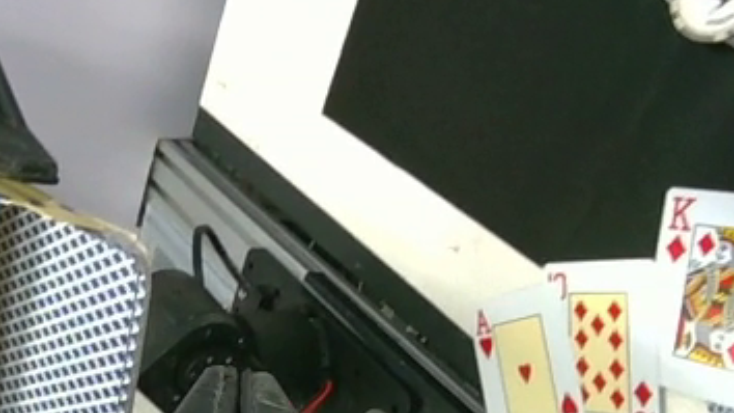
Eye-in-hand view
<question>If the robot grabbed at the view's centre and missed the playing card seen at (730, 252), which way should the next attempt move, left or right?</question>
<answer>Right</answer>
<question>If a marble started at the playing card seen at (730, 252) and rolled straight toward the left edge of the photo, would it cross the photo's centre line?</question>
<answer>Yes</answer>
